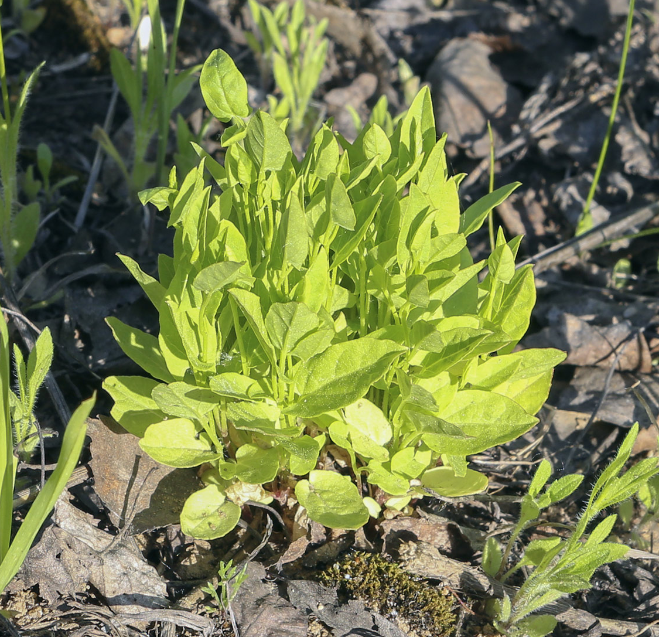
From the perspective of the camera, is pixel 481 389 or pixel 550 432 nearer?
pixel 481 389

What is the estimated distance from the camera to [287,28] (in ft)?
10.8

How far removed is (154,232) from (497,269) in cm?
154

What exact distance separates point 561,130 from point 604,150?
885 millimetres

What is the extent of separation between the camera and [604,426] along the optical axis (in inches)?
103

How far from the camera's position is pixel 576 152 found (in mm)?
3534

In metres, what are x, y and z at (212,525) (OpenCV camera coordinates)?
(-0.30, 0.53, 1.98)

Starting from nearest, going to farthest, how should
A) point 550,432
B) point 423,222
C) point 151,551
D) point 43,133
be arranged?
1. point 423,222
2. point 151,551
3. point 550,432
4. point 43,133

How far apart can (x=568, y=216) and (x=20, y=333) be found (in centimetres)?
226

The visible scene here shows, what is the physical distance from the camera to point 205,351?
1948mm

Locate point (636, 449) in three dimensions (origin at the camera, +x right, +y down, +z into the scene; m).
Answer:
(1.03, 0.44, 2.59)

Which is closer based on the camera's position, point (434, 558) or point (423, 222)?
point (423, 222)

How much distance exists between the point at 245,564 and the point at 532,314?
157cm

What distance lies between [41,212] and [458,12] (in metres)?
2.53

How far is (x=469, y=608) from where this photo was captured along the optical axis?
82.3 inches

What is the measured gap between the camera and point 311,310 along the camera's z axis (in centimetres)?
181

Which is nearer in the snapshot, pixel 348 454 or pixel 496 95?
pixel 348 454

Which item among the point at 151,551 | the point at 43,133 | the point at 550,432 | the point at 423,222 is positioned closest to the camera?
the point at 423,222

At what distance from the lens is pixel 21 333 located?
7.65 ft

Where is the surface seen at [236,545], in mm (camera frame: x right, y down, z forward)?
(-259, 635, 2172)

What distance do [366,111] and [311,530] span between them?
2.22 meters

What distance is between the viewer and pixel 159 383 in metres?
2.04

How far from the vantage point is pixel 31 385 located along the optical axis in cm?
198
